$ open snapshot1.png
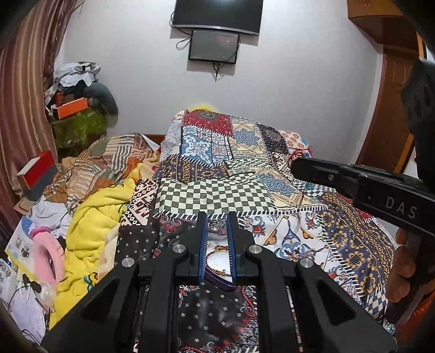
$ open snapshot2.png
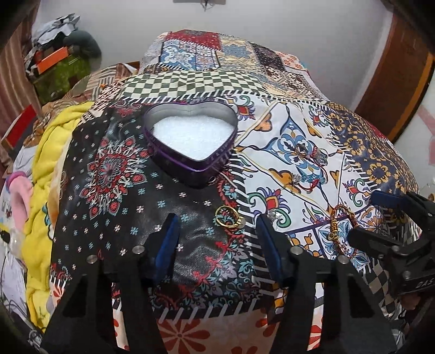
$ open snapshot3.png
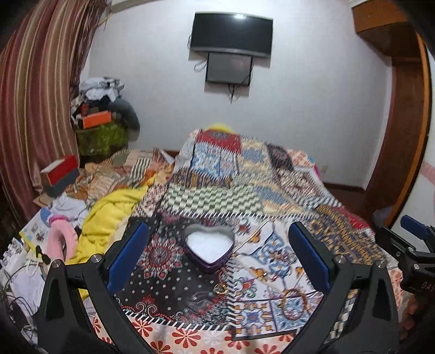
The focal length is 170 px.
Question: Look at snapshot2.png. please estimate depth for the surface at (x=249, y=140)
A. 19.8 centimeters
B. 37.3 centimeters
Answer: A

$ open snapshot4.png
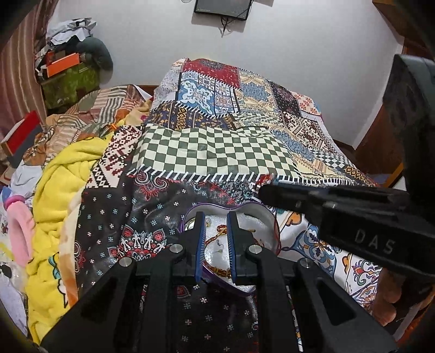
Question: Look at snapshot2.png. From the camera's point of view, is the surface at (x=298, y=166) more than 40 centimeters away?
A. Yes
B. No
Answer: B

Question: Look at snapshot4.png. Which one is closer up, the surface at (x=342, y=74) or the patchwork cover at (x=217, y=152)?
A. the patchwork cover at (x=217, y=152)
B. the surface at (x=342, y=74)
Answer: A

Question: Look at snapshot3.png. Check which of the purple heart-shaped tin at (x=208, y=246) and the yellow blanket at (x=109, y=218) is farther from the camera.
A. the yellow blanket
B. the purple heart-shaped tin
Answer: A

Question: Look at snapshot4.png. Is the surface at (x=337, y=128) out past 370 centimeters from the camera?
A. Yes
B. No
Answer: B

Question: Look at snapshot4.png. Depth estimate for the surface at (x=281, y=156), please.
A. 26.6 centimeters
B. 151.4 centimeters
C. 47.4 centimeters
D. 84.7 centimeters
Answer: A

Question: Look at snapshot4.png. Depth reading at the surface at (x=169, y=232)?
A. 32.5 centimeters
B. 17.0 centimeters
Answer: B

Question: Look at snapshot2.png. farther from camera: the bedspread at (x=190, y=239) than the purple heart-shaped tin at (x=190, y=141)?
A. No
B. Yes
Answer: A

